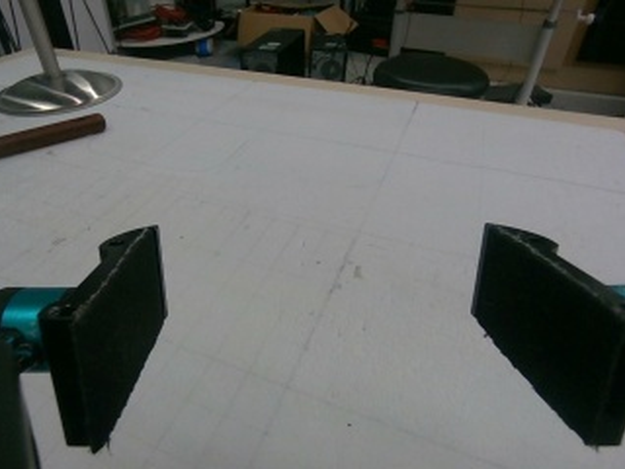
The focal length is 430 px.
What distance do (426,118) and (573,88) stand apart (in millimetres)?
2304

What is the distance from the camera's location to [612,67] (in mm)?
2205

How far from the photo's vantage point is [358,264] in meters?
0.264

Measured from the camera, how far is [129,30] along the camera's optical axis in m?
2.822

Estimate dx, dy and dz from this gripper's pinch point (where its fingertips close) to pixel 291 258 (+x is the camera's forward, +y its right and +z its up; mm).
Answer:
(153, -12, -9)

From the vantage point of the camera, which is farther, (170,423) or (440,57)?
(440,57)

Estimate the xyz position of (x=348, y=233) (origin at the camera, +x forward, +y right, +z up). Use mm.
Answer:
(289, 23, 1)

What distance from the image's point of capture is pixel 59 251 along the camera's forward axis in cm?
26.2

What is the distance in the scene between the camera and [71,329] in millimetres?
60

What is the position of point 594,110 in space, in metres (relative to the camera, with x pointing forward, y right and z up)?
(2.116, 1.327, 0.587)

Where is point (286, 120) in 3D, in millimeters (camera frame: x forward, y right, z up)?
(435, -28, 117)

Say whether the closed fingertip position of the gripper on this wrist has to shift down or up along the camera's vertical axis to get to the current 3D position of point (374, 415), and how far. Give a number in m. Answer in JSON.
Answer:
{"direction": "down", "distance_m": 0.072}

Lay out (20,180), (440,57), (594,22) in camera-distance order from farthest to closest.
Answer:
1. (594,22)
2. (440,57)
3. (20,180)

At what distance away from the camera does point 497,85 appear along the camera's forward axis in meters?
1.965

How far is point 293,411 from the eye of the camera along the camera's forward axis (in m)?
0.186

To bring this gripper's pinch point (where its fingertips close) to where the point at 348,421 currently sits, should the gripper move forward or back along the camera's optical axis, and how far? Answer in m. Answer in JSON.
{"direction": "forward", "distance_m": 0.072}

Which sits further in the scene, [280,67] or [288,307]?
[280,67]

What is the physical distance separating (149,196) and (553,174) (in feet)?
1.057

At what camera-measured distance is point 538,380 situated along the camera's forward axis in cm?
8.7

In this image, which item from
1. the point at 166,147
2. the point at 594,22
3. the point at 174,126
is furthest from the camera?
the point at 594,22

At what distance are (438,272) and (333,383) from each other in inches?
4.02

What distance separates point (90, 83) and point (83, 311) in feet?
1.739

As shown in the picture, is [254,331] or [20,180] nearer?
[254,331]

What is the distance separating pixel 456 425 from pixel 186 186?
245 mm

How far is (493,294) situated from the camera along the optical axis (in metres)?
0.100

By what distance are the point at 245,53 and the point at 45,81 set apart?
138.4 cm

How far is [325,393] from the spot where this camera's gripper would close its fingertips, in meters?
0.105
